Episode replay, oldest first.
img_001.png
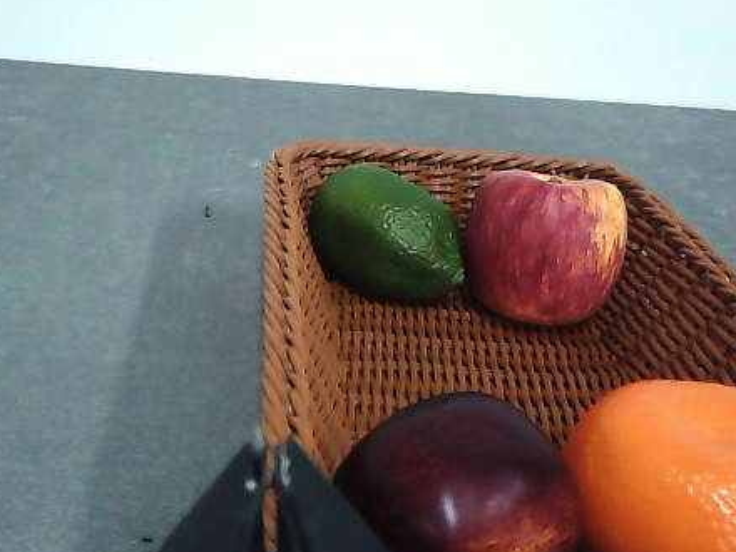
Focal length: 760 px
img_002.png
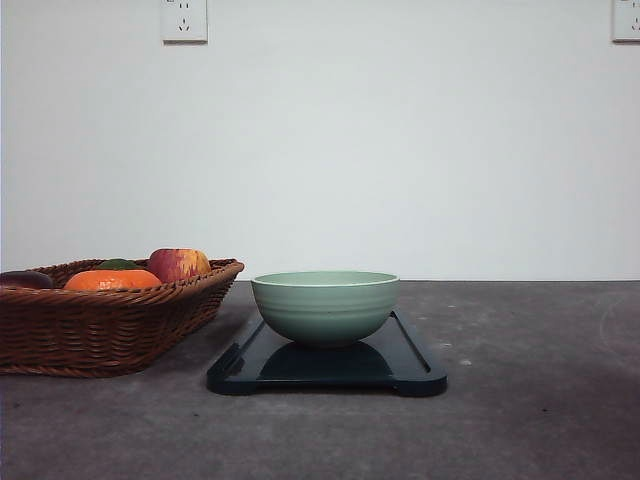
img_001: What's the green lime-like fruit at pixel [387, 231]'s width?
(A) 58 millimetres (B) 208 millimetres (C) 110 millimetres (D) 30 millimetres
(A) 58 millimetres
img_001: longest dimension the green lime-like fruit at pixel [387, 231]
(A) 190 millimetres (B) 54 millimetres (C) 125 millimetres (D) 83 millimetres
(D) 83 millimetres
